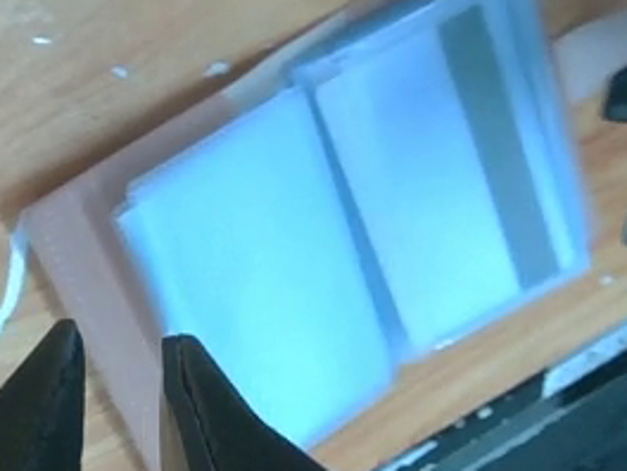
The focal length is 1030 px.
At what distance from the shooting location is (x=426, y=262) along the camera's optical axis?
29.2 centimetres

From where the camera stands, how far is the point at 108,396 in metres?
0.26

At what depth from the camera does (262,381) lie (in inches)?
10.57

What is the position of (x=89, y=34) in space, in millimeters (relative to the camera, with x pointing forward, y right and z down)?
(234, -52, -47)

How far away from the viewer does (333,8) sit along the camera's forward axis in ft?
0.89

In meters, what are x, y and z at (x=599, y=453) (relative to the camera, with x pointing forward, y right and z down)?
(0.382, 0.097, 0.076)

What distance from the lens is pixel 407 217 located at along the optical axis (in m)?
0.28

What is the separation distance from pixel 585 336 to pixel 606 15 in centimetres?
10.5

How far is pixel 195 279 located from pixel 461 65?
0.09m

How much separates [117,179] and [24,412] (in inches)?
5.56

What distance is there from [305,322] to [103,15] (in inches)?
3.72

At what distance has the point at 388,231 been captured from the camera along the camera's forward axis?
0.931 feet

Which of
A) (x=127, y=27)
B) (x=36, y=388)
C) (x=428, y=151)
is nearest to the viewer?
(x=36, y=388)

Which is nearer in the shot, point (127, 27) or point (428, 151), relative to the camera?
point (127, 27)

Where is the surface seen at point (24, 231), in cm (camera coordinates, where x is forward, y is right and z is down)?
(23.8, -6.9, -0.1)

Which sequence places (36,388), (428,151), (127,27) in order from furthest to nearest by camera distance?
(428,151)
(127,27)
(36,388)

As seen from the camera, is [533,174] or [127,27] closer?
[127,27]

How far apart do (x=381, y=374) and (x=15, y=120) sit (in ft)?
0.42

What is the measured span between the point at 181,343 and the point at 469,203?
16.4 cm

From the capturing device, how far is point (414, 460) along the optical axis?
33.4 cm

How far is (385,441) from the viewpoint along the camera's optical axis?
0.32 metres

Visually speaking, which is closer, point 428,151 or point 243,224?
point 243,224

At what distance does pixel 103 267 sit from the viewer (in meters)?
0.24
